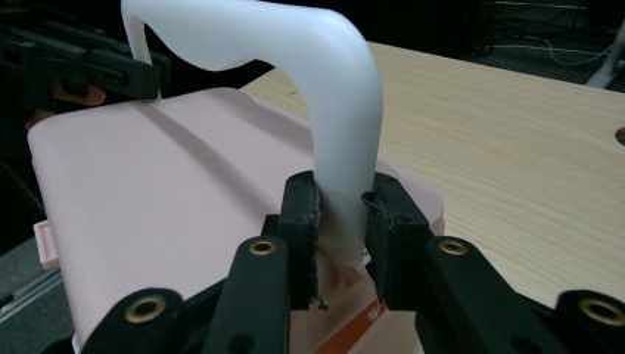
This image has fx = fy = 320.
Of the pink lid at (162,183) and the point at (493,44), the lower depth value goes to the pink lid at (162,183).
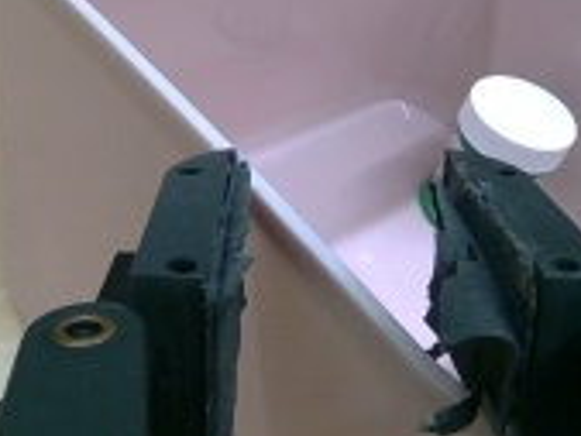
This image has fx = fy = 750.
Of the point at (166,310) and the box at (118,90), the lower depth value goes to the point at (166,310).
